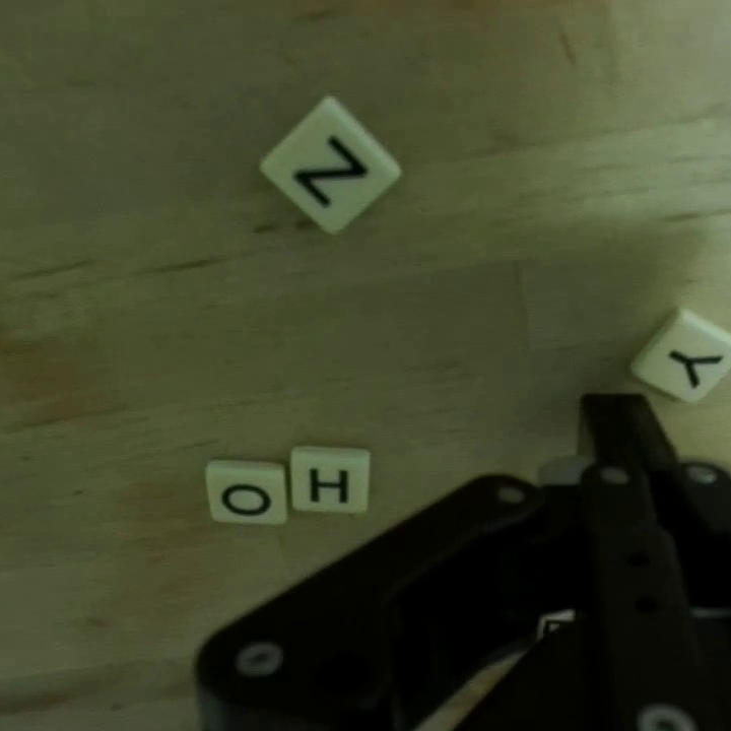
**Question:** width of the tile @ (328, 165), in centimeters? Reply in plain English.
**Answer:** To grasp the tile @ (328, 165), the gripper must open about 1.8 cm.

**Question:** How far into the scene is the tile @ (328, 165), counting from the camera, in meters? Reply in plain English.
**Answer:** From the lens, the tile @ (328, 165) is about 0.134 m away.

